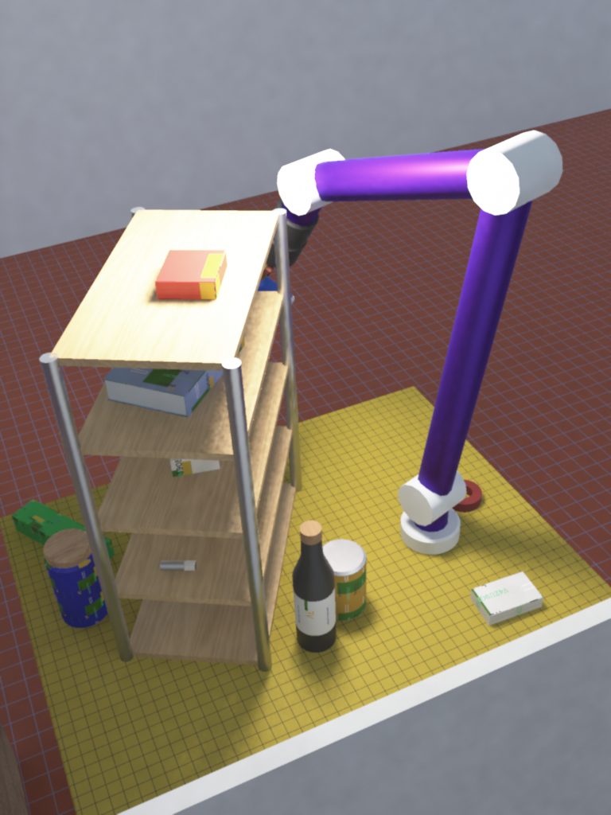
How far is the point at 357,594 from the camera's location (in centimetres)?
133.8

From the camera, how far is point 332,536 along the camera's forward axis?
1.512m

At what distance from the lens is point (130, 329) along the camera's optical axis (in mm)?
1043

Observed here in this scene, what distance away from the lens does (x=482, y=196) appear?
3.414 ft

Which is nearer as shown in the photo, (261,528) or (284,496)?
(261,528)

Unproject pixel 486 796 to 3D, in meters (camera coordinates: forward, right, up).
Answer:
(0.965, 0.197, -0.423)

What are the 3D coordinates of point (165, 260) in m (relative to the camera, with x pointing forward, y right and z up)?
(1.124, -0.177, 0.186)

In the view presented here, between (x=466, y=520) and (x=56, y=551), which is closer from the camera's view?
(x=56, y=551)

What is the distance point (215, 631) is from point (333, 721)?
0.590m

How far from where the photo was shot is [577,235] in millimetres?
3830

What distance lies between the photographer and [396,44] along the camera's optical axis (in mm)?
4215

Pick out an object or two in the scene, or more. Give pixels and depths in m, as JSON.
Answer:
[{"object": "battery", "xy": [178, 565], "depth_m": 1.263}, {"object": "jar", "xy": [74, 578], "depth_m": 1.304}]

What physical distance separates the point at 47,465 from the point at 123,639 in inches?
61.81

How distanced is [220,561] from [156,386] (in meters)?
0.305

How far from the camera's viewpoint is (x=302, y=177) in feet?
4.204

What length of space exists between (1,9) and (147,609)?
2846 mm

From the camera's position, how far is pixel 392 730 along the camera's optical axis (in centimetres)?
80.1

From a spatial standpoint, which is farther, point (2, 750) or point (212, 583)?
point (2, 750)
